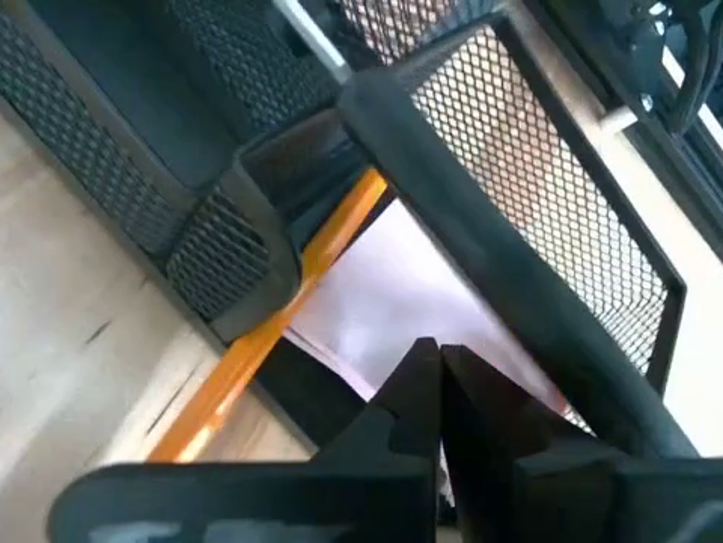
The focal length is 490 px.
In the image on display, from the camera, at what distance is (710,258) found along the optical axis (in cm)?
30.7

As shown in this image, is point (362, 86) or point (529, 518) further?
point (362, 86)

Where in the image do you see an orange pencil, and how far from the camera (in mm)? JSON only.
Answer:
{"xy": [246, 355], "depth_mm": 100}

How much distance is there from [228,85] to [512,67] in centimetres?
8.1

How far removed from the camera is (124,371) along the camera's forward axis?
0.103m

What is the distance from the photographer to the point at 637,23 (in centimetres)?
26.5

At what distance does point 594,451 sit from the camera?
5.8 cm

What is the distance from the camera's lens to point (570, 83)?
26.4 cm

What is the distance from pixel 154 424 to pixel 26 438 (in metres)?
0.021

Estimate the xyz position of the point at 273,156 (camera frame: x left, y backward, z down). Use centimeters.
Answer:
(1.4, -7.8, -1.8)

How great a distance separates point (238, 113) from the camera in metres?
0.133

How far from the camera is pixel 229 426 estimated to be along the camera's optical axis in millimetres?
111

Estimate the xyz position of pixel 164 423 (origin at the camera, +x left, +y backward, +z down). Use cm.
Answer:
(4.0, -10.4, 3.1)

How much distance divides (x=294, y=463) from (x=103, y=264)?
8.8 cm

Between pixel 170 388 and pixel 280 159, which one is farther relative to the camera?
pixel 170 388

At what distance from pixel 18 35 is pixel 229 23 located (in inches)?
2.25

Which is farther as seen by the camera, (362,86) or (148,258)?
(148,258)

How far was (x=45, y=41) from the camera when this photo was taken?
0.264ft
